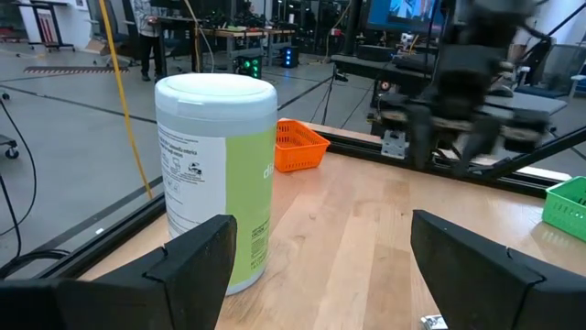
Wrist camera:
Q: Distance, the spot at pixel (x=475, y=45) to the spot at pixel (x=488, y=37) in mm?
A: 14 millimeters
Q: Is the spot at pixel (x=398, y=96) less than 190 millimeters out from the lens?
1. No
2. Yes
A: 1
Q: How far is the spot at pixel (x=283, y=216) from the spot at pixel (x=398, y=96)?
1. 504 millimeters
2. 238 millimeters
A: 2
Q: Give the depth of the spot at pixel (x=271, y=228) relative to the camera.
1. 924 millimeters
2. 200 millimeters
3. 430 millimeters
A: 3
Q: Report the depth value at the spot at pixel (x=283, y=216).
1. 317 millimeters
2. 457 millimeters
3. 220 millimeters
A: 2
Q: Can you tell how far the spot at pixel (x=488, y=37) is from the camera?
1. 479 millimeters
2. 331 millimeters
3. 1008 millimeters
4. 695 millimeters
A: 2
